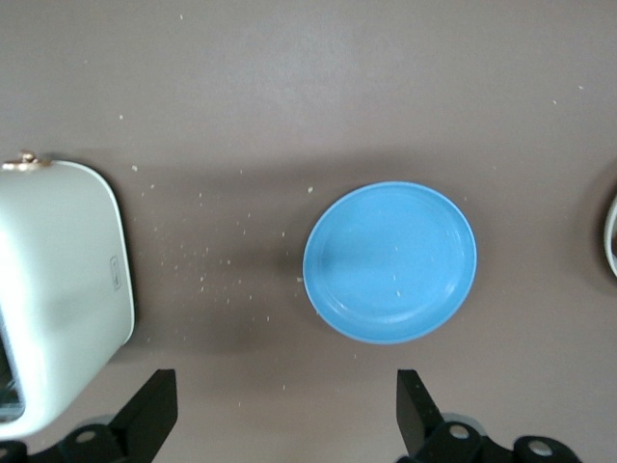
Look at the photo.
[request] Which side of the frame should the arm head for if it wants to avoid the toaster: right or left?
[reply] Right
[request] Which vertical edge of the frame is the closest one to the toaster, left or right?
[reply] Left
